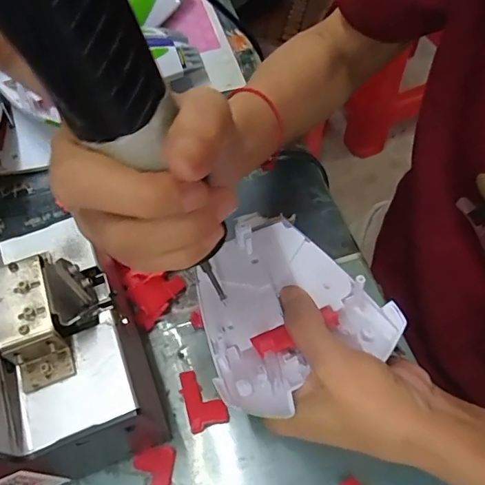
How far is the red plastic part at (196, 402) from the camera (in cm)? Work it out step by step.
Edge pixels: (186, 370), (203, 430)
Real size ~ 3.9 cm
Size in the image = sqrt((203 - 186)**2 + (430 - 370)**2) = 62 px
Focal length ~ 470 px
Depth = focal length * real size / size in the image = 470 * 3.9 / 62 = 29.6 cm
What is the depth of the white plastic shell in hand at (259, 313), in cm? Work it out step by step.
Edge pixels: (234, 226), (393, 352)
Real size ~ 11.3 cm
Size in the image = sqrt((393 - 234)**2 + (352 - 226)**2) = 203 px
Depth = focal length * real size / size in the image = 470 * 11.3 / 203 = 26.2 cm
